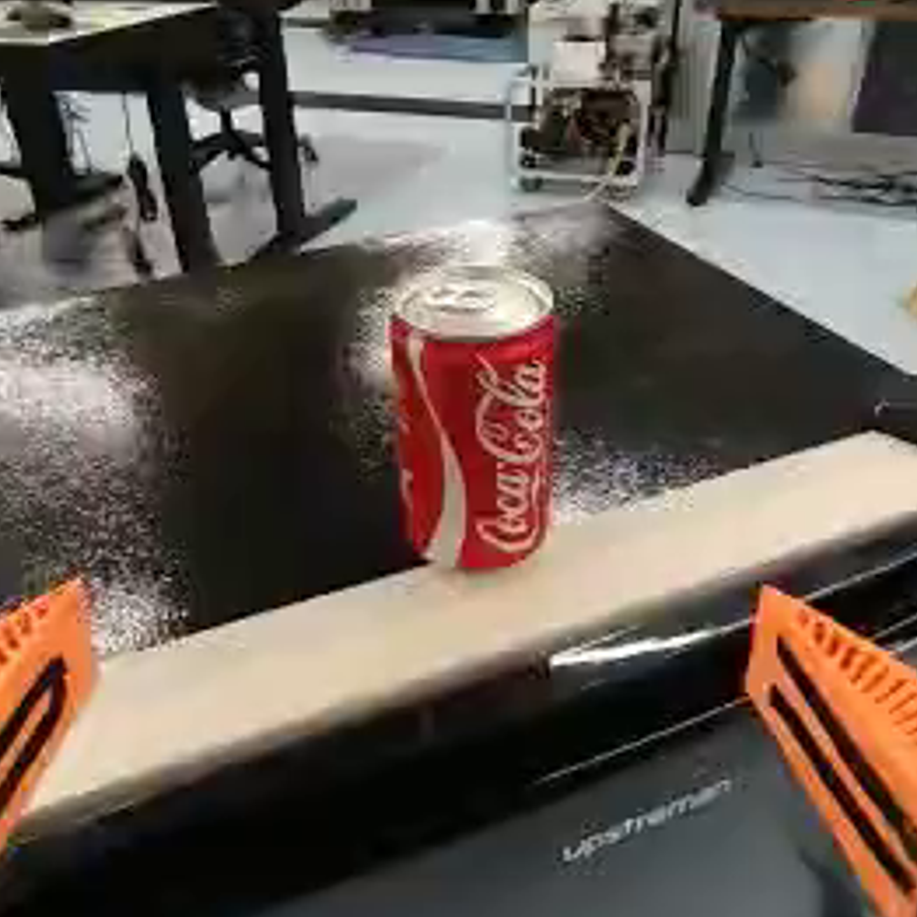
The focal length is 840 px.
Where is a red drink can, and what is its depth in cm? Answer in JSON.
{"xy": [481, 425], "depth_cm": 27.7}
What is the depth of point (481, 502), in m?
0.297
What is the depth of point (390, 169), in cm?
343.2
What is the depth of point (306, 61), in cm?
521.3
